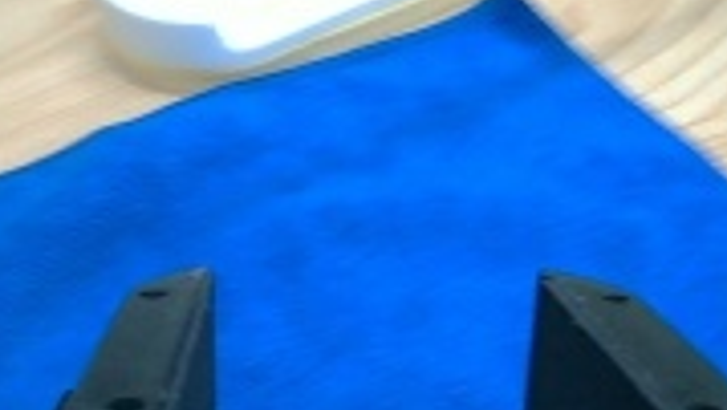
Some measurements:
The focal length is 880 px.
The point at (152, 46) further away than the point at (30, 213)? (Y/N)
Y
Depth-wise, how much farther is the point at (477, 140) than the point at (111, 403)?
18.4 cm farther.
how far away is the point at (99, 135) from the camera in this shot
23.9 cm.
